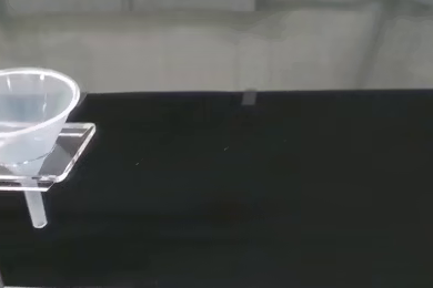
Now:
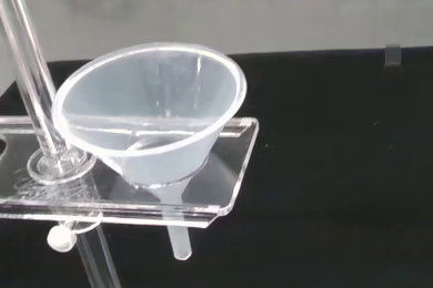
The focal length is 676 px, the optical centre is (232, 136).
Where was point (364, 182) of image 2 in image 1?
[209, 191]
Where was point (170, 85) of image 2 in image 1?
[30, 97]
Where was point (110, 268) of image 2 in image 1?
out of view
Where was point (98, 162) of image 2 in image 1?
out of view
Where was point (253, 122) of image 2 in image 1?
[93, 126]
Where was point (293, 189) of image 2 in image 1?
[152, 196]
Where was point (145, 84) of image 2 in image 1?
[12, 96]
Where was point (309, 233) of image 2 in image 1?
[159, 228]
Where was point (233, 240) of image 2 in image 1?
[98, 234]
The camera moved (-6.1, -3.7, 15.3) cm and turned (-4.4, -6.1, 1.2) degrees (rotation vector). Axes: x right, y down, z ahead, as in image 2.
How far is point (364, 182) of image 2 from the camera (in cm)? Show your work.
Match in image 1: (209, 191)
Lens distortion: small
With the camera's turn undone = (209, 191) rotated by (4.4, 6.1, -1.2) degrees = (282, 139)
Shift in x = 282 - 364 = -82 px
Pixels from centre = 282 - 232 = 50 px
Depth = (focal length × move right - pixels from centre × move ahead) / shift = (676 × (-6.1) - 50 × 15.3) / (-82) = (-4123.6 - 765) / (-82) = -4888.6 / (-82) = 59.6 cm
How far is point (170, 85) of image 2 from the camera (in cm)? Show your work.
Match in image 1: (30, 97)
Lens distortion: small
With the camera's turn undone = (30, 97) rotated by (4.4, 6.1, -1.2) degrees = (104, 50)
Shift in x = 104 - 170 = -66 px
Pixels from centre = 104 - 232 = -128 px
Depth = (focal length × move right - pixels from centre × move ahead) / shift = (676 × (-6.1) - (-128) × 15.3) / (-66) = (-4123.6 - (-1958.4)) / (-66) = -2165.2 / (-66) = 32.8 cm
